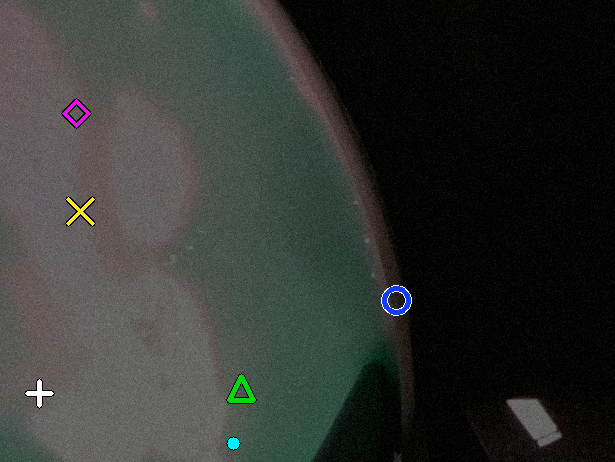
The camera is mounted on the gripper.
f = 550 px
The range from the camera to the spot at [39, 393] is 5.9in.
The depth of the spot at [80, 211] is 4.9in.
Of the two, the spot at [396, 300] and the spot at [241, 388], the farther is the spot at [241, 388].
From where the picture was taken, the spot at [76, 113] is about 4.6in away.
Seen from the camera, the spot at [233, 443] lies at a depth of 4.9in.
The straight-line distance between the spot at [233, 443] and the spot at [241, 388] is 0.6in.
